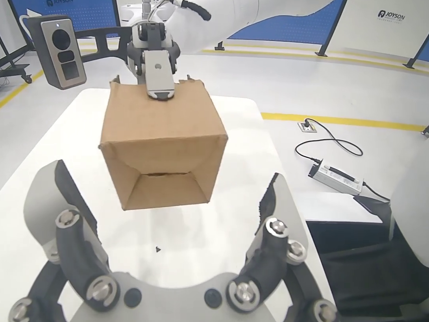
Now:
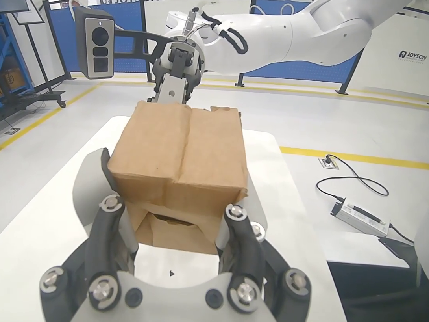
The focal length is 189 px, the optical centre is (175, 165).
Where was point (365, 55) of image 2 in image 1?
[345, 16]
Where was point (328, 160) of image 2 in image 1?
[306, 124]
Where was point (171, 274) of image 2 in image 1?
[158, 249]
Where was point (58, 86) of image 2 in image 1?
[20, 58]
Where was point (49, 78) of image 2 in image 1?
[9, 51]
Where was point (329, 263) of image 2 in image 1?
[307, 222]
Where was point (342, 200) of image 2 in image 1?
[319, 161]
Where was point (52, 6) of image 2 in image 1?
out of view
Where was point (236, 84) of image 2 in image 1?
[216, 48]
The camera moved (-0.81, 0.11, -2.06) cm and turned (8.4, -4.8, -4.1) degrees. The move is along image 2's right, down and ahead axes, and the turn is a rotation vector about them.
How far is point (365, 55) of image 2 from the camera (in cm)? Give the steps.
Match in image 1: (345, 16)
Lens distortion: too large to triangulate
Estimated depth ≈ 236.3 cm
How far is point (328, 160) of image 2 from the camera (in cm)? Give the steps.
Match in image 1: (306, 124)
Lens distortion: too large to triangulate
Estimated depth ≈ 146.5 cm
